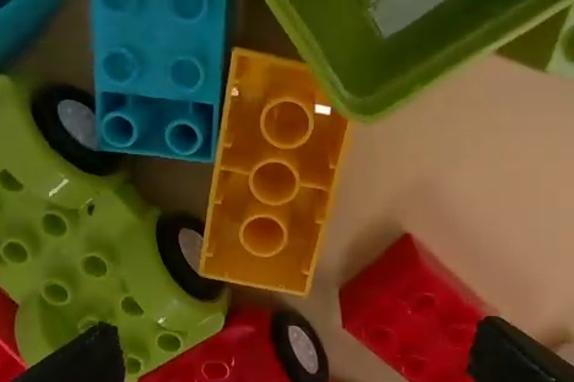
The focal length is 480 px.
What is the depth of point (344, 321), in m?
0.157
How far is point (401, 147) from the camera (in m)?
0.149
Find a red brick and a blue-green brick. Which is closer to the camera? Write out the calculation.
Red brick: at (415, 326), depth ≈ 15.0 cm
Blue-green brick: at (158, 22), depth ≈ 11.5 cm
Compare the depths: 11.5 < 15.0
Answer: blue-green brick
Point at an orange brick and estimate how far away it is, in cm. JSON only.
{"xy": [274, 173], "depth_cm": 13.3}
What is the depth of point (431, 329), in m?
0.149
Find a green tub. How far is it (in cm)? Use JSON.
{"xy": [371, 83], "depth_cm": 10.0}
